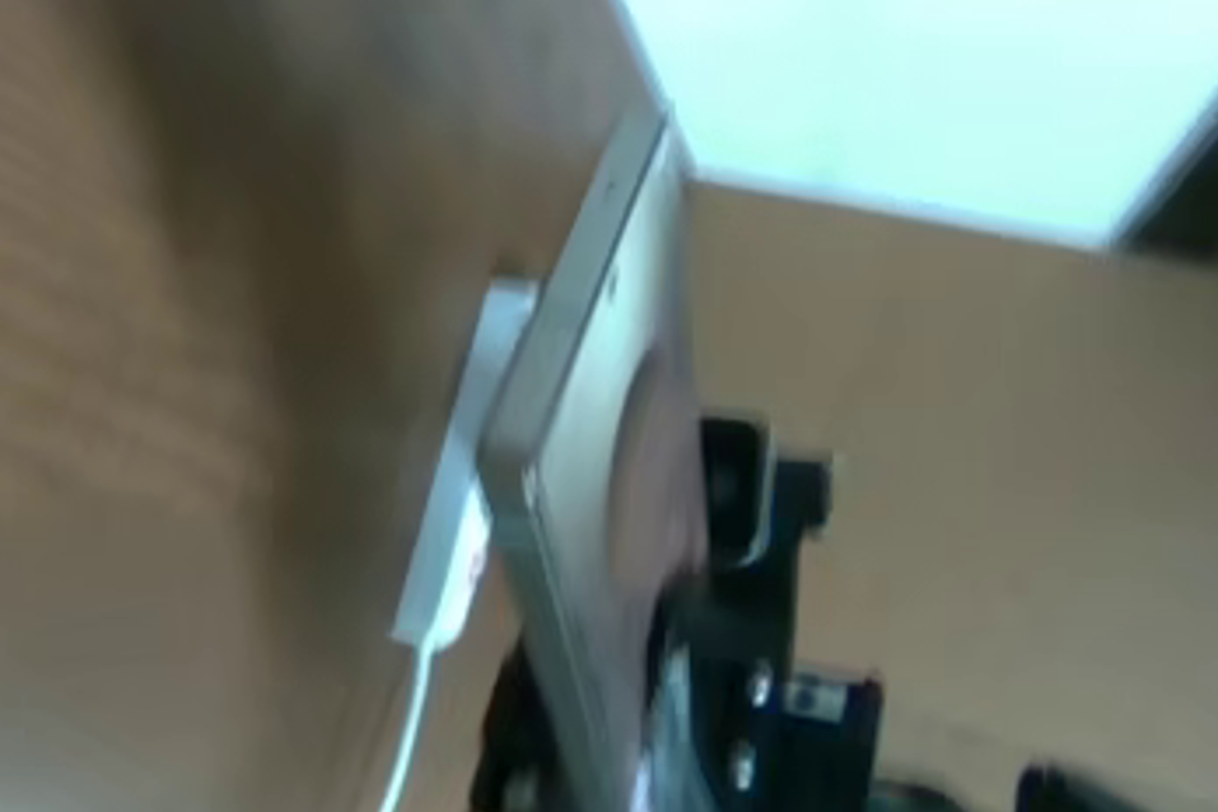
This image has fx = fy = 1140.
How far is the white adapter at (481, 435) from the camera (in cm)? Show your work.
Physical size ~ 22.1 cm
Endpoints: (425, 649), (522, 280)
Size in the image = sqrt((522 - 425)**2 + (649 - 280)**2) = 382 px
Distance = focal length * physical size / size in the image = 1140 * 22.1 / 382 = 66.0 cm
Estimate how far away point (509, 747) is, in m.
0.32
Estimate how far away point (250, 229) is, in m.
0.42
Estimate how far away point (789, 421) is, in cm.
101.6
